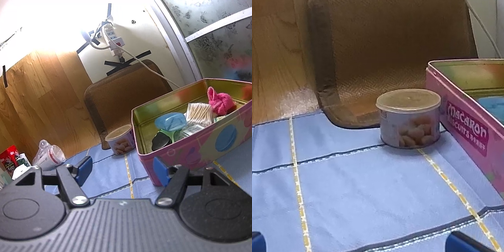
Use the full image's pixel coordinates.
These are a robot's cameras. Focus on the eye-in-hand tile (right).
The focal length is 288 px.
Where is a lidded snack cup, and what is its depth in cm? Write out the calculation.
Location: (408, 119)
Endpoints: (380, 118), (438, 118)
Span in the image = 438 − 380 = 58 px
Real span ≈ 7.4 cm
Distance = focal length × real span ÷ span in the image = 288 × 7.4 ÷ 58 = 36.7 cm
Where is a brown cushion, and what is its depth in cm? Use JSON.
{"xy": [391, 48], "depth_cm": 52.1}
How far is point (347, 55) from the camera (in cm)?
50.8
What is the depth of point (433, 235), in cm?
23.8
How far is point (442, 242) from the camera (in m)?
0.230
